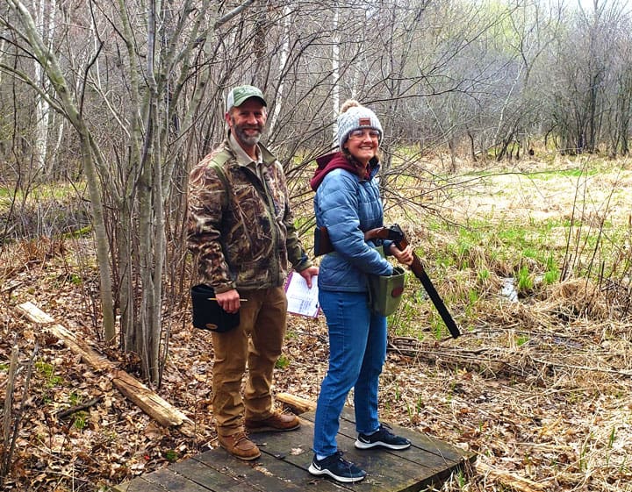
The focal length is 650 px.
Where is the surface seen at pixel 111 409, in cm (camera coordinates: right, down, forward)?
(-145, 116, 464)

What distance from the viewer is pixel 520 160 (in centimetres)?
2030

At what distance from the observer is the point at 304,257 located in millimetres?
3977

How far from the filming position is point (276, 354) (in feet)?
12.8

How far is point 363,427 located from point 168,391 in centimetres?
191

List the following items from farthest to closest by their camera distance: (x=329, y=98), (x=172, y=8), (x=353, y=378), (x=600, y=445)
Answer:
(x=329, y=98) → (x=172, y=8) → (x=600, y=445) → (x=353, y=378)

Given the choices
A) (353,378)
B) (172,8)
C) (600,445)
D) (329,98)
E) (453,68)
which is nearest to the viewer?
(353,378)

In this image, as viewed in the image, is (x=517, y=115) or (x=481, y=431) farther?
(x=517, y=115)

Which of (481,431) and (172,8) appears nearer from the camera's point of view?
(481,431)

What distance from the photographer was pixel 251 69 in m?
6.71

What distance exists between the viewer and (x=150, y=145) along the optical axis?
4500 millimetres

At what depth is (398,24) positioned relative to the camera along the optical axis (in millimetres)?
7504

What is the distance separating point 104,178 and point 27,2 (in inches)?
482

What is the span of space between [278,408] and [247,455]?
53.9 inches

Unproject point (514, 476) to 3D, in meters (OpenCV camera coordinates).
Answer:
(1.19, 1.38, 3.90)

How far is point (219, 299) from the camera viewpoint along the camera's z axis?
3.43m

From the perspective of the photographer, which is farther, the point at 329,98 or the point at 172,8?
the point at 329,98

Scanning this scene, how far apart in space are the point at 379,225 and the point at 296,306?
2.37 feet

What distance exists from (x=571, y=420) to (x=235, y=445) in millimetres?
2776

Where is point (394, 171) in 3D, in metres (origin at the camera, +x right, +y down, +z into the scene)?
(0.85, -0.80, 7.03)

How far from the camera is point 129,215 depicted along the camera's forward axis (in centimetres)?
508

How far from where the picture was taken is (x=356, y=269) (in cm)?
335

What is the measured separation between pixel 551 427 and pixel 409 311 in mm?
2819
